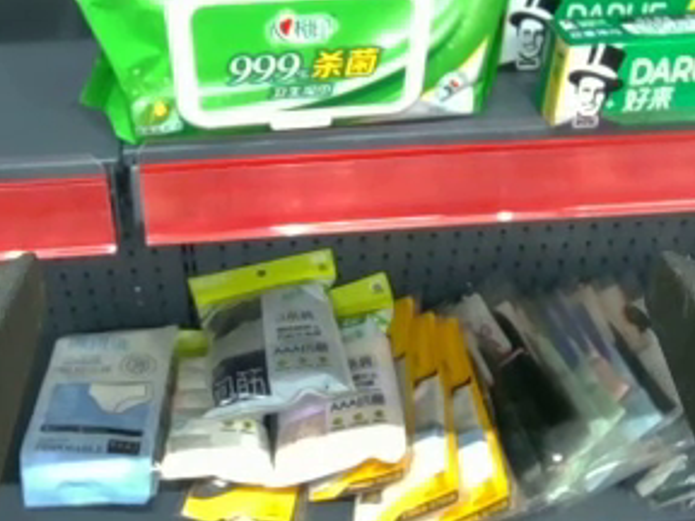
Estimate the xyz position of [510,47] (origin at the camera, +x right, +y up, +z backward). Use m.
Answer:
(0.082, 0.109, -0.419)

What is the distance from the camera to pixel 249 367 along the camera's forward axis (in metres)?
0.690

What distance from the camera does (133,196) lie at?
376mm

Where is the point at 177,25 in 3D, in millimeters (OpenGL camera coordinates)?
(-72, 99, -333)

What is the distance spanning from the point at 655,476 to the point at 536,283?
22.8cm

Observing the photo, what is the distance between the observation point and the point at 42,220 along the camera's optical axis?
1.227 feet

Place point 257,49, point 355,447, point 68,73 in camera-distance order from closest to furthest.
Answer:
point 257,49 → point 68,73 → point 355,447

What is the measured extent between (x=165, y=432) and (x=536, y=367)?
345 mm

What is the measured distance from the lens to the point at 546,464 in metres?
0.674

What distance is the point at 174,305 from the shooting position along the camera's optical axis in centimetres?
79.9

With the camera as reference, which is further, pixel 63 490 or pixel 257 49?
pixel 63 490

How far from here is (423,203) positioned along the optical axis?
0.388 m

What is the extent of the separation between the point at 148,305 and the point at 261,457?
0.214 metres

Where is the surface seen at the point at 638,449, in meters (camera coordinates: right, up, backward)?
(0.245, -0.162, -0.685)

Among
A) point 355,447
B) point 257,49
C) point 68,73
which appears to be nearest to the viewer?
point 257,49

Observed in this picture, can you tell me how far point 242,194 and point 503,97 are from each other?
5.58 inches

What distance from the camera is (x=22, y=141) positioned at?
0.384 meters

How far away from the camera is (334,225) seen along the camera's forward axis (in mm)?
383

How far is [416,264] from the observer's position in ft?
2.666

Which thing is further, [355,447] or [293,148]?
[355,447]

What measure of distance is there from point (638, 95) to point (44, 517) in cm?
57.3

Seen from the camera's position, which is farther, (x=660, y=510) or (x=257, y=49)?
(x=660, y=510)

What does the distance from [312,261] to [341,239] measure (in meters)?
0.036
